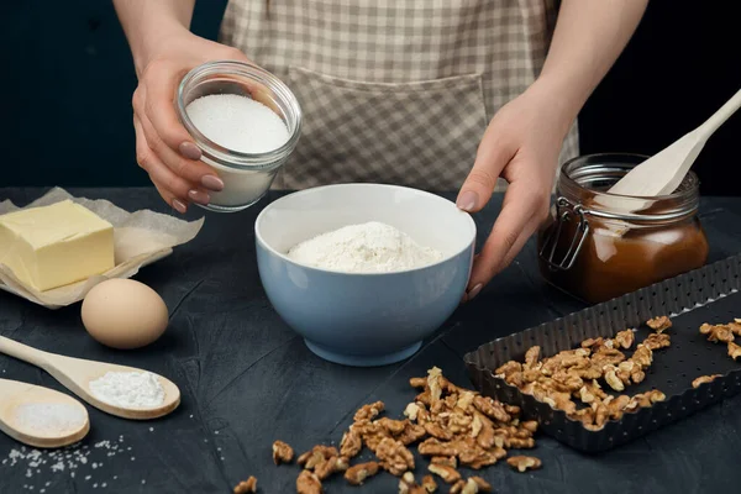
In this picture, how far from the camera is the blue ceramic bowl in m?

0.832 meters

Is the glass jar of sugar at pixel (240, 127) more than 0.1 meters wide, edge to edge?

no

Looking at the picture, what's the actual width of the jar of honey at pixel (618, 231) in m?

0.109 meters

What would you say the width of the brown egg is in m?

0.043 meters

